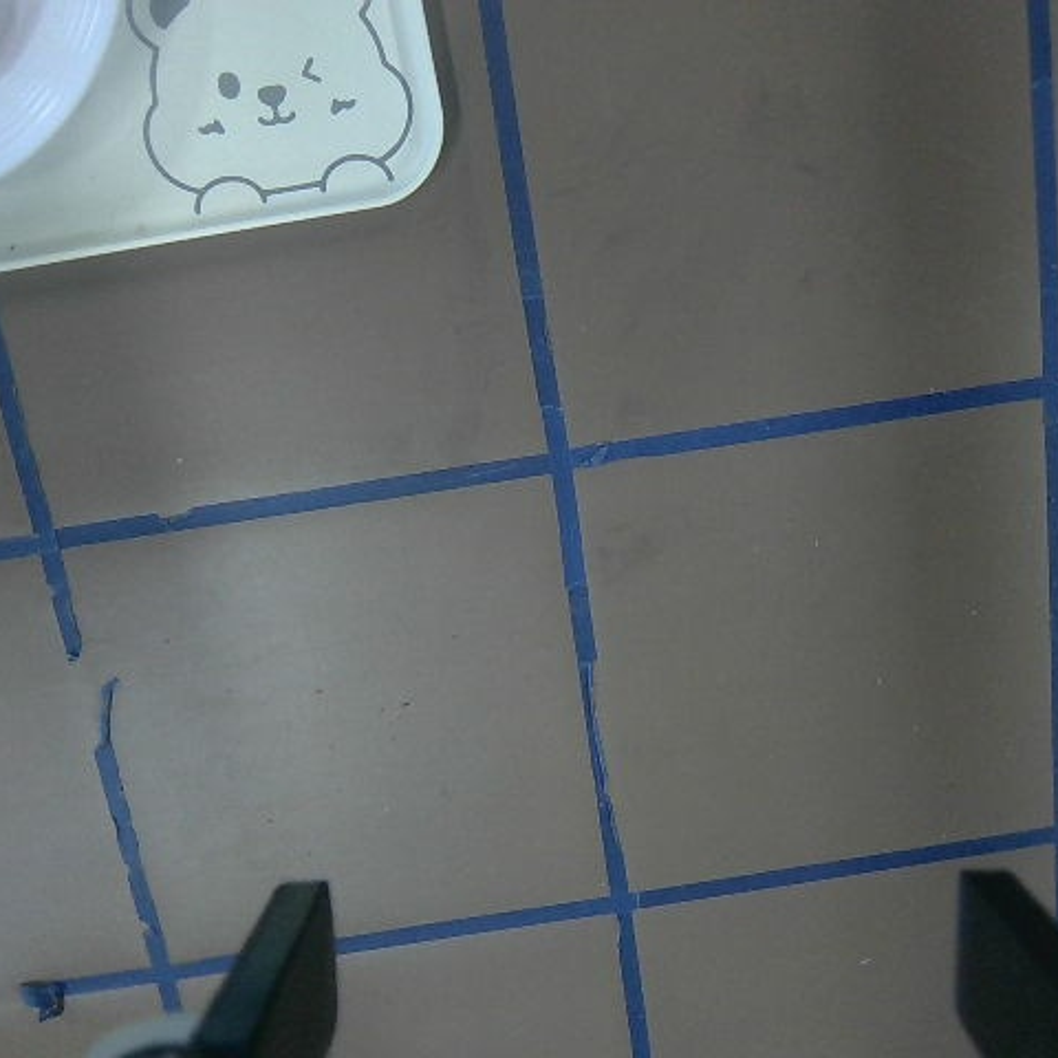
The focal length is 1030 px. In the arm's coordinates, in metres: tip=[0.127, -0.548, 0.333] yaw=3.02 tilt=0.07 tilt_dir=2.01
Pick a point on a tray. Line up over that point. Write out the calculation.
Tray: pixel (228, 115)
Going straight down, the gripper lands at: (560, 527)
Offset right in the picture ≈ -0.141 m
Offset up in the picture ≈ 0.188 m
Picture right, in the arm's axes = (cos(yaw), sin(yaw)) = (cos(3.02), sin(3.02)) = (-0.993, 0.121)
Picture up, in the arm's axes = (-sin(yaw), cos(yaw)) = (-0.121, -0.993)
Move = offset right × picture right + offset up × picture up = -0.141 × (-0.993, 0.121) + 0.188 × (-0.121, -0.993) = (0.117, -0.204) m
Goal = tip + move = (0.127, -0.548) + (0.117, -0.204) = (0.244, -0.752) m
Distance to move = √(0.117² + (-0.204)²) = 0.235 m
Lined up already (within 0.02 m)? 0.235 ≥ 0.02, so no
